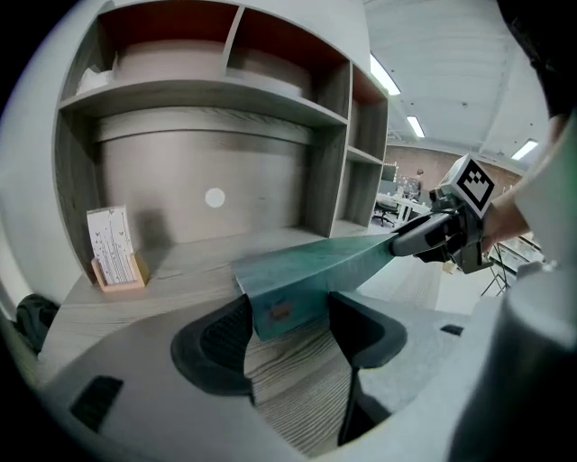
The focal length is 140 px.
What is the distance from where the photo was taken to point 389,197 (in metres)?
1.968

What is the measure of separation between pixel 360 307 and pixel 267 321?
5.6cm

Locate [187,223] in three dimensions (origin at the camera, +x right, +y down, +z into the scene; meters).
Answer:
(-0.262, -0.015, 0.294)

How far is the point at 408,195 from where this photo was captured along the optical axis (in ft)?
6.518

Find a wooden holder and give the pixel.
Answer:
(140, 272)

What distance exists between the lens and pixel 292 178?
1.337 feet

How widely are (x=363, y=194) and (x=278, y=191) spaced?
37.1 cm

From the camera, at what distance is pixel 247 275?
10.8cm

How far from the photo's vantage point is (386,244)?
0.135m

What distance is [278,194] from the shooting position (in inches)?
15.92

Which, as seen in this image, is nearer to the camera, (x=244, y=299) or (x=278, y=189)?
(x=244, y=299)

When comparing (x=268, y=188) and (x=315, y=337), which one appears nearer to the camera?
(x=315, y=337)

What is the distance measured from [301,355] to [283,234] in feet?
1.043

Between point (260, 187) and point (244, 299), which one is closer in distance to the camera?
point (244, 299)

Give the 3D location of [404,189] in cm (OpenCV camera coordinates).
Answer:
(201.4, -70.3, 195.2)

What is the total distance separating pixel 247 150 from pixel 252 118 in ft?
0.262

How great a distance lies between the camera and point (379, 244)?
129 mm

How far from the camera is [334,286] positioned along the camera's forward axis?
0.101 m
